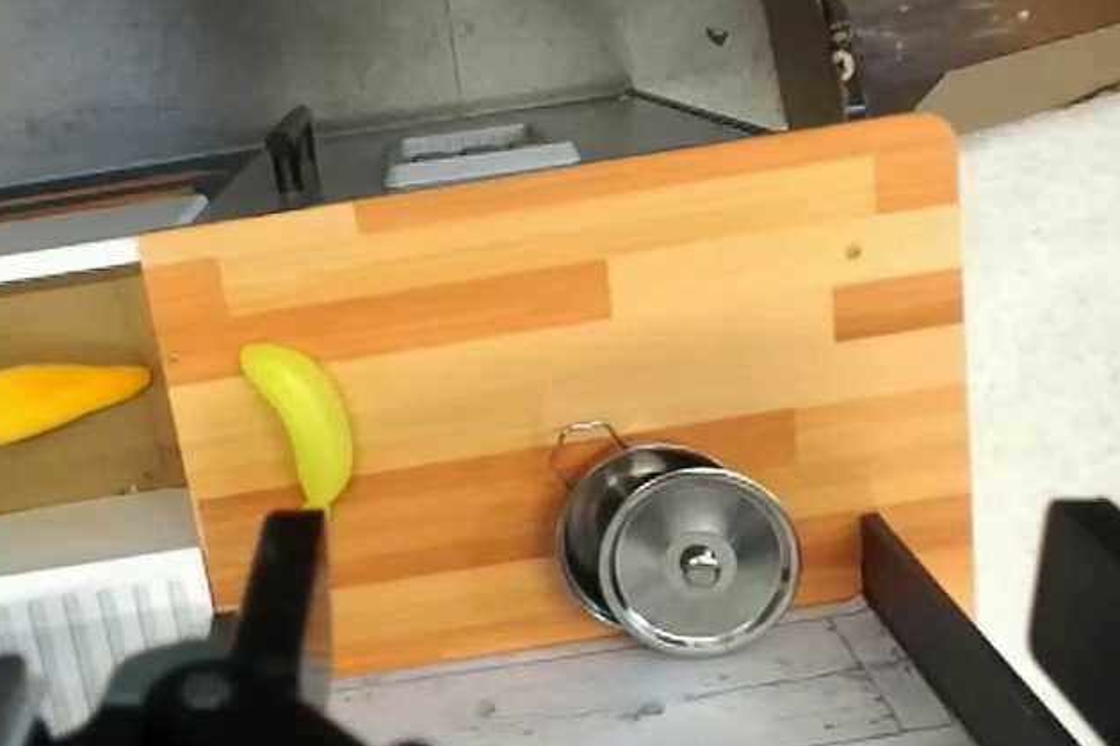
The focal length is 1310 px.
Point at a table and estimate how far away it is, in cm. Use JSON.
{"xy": [485, 248], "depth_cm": 63.1}
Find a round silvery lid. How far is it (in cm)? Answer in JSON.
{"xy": [734, 593], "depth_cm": 62.5}
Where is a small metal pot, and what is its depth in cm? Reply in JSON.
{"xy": [590, 535], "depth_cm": 64.6}
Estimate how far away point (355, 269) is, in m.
0.633
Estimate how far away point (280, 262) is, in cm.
63.2
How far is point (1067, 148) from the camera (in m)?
1.174
